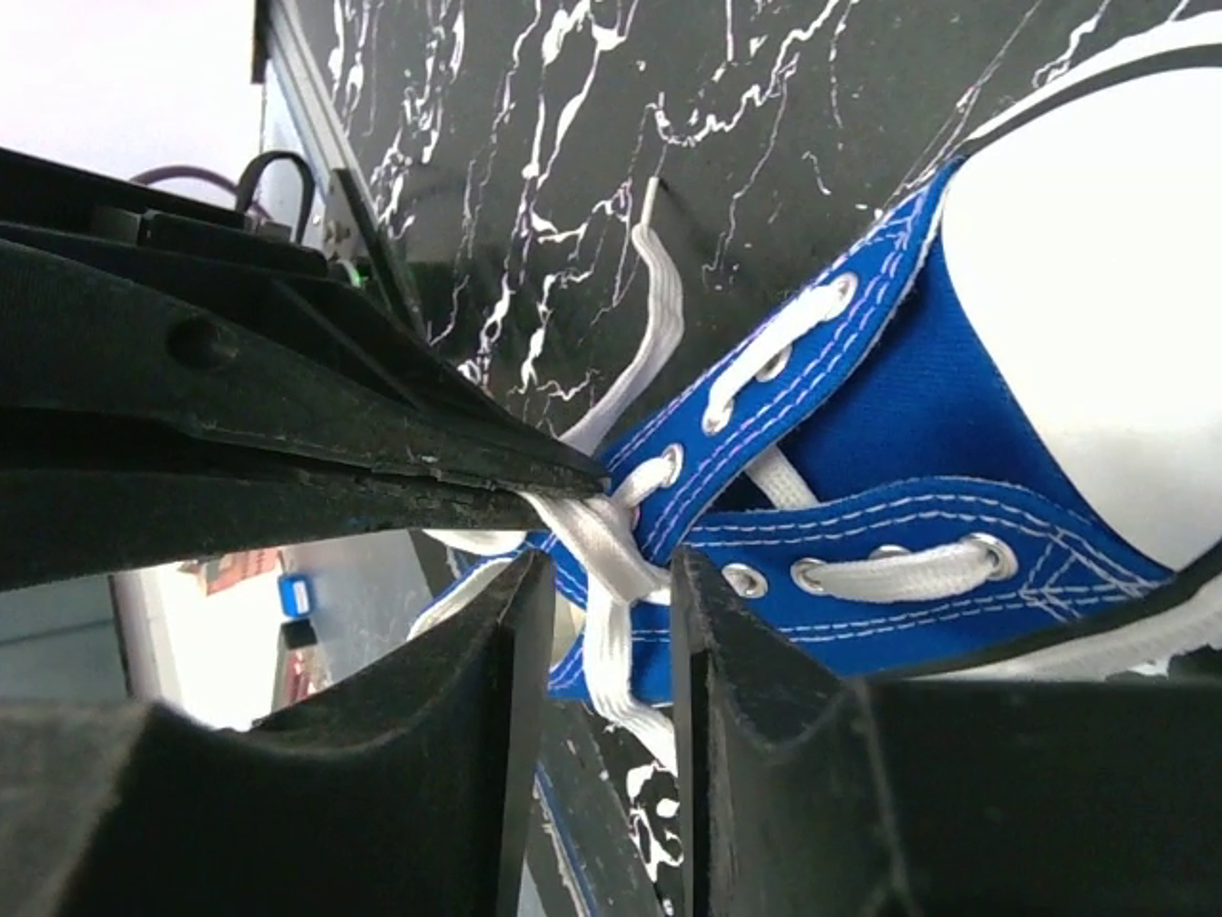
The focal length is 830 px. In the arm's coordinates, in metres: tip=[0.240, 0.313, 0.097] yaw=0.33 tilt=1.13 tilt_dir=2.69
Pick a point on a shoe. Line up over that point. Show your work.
Shoe: at (1085, 419)
Where the gripper would land: (899, 506)
Offset right in the picture ~ 0.064 m
Offset up in the picture ~ 0.031 m
Picture right, in the arm's axes = (cos(yaw), sin(yaw)) = (cos(0.33), sin(0.33)) = (0.946, 0.324)
Picture up, in the arm's axes = (-sin(yaw), cos(yaw)) = (-0.324, 0.946)
Move = offset right * picture right + offset up * picture up = 0.064 * (0.946, 0.324) + 0.031 * (-0.324, 0.946) = (0.051, 0.050) m
New position = tip + move = (0.240, 0.313) + (0.051, 0.050) = (0.291, 0.363) m
Distance to move = sqrt(0.051**2 + 0.050**2) = 0.071 m
Lined up before moving (within 0.02 m)? 0.071 >= 0.02, so no
